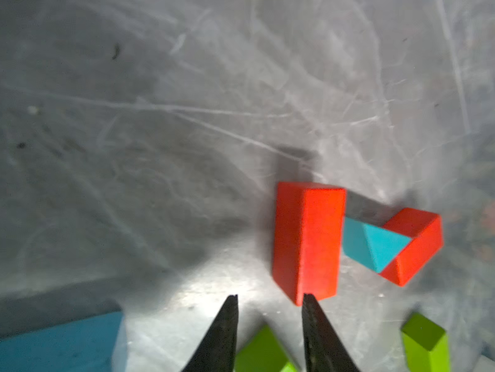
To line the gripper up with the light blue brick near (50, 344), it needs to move 8 cm to the left.
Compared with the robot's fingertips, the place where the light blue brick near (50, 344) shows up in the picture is lower.
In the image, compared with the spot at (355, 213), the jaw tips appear lower.
